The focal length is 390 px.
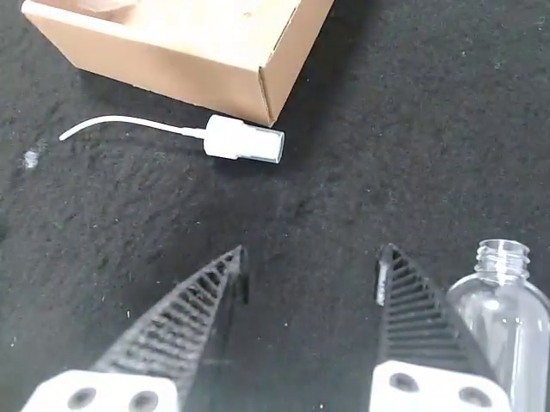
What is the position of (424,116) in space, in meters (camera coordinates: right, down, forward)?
(0.087, -0.049, 0.220)

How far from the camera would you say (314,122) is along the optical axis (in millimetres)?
226

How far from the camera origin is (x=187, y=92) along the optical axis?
234 millimetres

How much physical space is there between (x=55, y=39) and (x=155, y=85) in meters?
0.066

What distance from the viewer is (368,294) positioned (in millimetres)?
191

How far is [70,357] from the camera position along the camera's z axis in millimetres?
198

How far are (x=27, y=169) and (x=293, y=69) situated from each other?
0.562 feet

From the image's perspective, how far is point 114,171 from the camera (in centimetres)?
23.0

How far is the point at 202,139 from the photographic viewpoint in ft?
0.757

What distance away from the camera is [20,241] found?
0.223 meters

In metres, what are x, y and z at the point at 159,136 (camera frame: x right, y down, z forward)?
(-0.066, -0.040, 0.235)

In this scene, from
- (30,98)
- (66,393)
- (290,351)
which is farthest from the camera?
(30,98)

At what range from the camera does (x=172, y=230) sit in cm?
21.4

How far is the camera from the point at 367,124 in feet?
0.729

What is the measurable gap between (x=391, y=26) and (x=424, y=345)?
0.697 ft

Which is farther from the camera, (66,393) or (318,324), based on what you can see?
(318,324)

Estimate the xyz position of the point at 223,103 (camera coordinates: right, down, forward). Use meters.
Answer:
(-0.027, -0.058, 0.228)

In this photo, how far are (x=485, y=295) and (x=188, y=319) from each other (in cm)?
11.9

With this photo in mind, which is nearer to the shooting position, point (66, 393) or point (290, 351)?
point (66, 393)

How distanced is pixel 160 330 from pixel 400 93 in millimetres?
192

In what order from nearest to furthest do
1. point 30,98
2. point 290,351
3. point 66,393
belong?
point 66,393 → point 290,351 → point 30,98

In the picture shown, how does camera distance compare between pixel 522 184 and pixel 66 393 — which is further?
pixel 522 184

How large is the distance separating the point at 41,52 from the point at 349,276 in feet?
0.832
